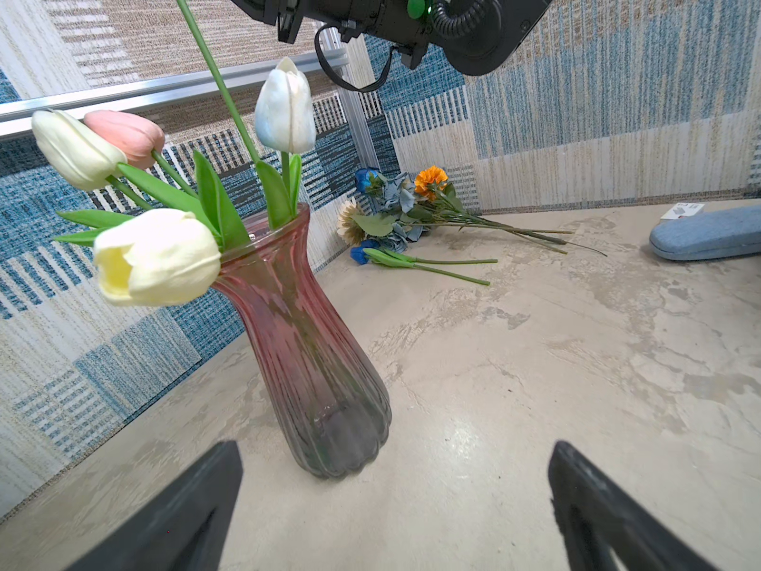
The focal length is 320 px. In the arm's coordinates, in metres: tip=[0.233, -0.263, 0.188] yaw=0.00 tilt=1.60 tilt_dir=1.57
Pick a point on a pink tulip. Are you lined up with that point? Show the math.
Pink tulip: pixel (125, 129)
Going straight down, the gripper lands: below the image
Error right in the image ≈ -0.142 m
Error up in the image ≈ 0.170 m
Image right, in the arm's axes = (cos(yaw), sin(yaw)) = (cos(0.00), sin(0.00)) = (1.000, 0.000)
Image up, in the arm's axes = (-sin(yaw), cos(yaw)) = (0.000, 1.000)
Move = error right * image right + error up * image up = -0.142 * (1.000, 0.000) + 0.170 * (0.000, 1.000) = (-0.142, 0.170) m
Target = tip + move = (0.233, -0.263) + (-0.142, 0.170) = (0.091, -0.093) m
Distance to move = sqrt((-0.142)^2 + 0.170^2) = 0.222 m
Lined up (within 0.02 m)? 0.222 >= 0.02, so no
